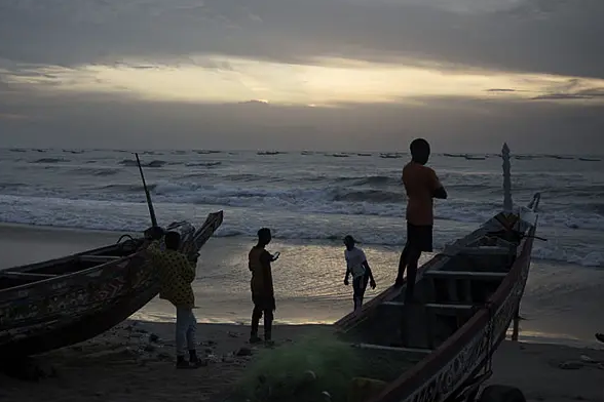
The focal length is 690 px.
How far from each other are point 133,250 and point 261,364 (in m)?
6.04

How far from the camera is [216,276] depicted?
15387 millimetres

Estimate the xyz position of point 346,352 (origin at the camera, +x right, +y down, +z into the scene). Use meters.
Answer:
(0.31, 1.05, 4.79)

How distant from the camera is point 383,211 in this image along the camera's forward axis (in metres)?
29.5

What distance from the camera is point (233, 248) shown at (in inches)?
760

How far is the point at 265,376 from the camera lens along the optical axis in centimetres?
440

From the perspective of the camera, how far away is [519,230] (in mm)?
9664

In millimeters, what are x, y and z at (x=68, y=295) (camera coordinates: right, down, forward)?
(-2652, 1080, 7654)

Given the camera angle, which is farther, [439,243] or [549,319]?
[439,243]

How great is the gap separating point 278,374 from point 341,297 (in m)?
8.80

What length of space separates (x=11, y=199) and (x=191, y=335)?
1184 inches

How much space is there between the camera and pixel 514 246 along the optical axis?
867cm

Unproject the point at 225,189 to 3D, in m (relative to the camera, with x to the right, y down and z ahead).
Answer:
(-4.61, -0.71, 41.08)

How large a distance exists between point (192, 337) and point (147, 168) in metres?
61.8

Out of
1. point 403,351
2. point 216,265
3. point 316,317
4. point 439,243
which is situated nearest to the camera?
point 403,351

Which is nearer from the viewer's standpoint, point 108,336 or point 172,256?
point 172,256

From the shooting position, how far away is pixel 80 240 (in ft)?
68.4

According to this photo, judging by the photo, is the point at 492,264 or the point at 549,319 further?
the point at 549,319

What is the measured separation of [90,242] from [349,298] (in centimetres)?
1035

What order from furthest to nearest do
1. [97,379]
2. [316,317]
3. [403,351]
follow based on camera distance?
[316,317], [97,379], [403,351]

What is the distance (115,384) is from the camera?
7.69m

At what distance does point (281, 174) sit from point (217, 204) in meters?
20.3

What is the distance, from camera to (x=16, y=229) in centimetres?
2356
